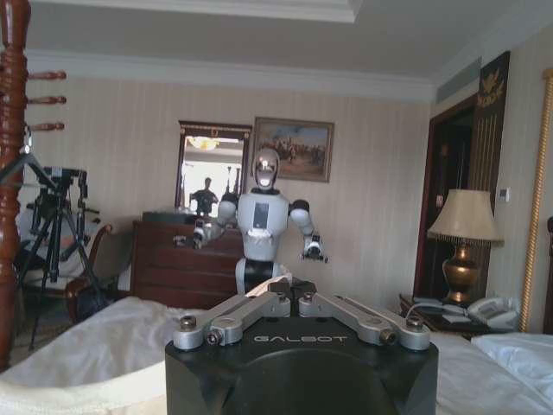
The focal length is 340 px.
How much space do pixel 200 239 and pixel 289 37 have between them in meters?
1.961

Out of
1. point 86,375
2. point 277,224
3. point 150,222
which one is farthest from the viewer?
point 150,222

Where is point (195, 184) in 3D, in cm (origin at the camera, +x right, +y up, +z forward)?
(-78.4, 25.2, 345.4)

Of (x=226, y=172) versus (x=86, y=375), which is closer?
(x=86, y=375)

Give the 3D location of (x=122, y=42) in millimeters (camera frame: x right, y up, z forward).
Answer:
(-1396, 1546, 3118)

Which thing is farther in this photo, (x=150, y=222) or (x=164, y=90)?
(x=164, y=90)

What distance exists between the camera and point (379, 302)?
348.3 centimetres

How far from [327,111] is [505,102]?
159.5cm

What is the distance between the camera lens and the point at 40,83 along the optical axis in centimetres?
354.7

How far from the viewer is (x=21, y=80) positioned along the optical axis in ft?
3.748

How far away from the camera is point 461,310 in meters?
1.950

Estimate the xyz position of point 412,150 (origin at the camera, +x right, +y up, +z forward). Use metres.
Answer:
(1.407, 0.589, 3.400)

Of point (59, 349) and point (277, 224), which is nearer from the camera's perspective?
point (59, 349)

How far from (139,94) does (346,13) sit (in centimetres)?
220.0

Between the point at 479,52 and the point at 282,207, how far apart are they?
2.032m

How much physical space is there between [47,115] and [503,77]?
412.3 cm

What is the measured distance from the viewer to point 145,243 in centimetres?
302.2

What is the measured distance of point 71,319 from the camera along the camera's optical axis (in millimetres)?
2808

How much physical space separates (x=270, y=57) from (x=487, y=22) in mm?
1751

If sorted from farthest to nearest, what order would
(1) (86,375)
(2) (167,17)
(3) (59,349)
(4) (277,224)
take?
(2) (167,17)
(4) (277,224)
(3) (59,349)
(1) (86,375)

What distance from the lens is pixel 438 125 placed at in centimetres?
323.2

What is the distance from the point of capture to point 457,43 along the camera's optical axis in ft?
8.671

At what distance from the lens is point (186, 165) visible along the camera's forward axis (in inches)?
135.80
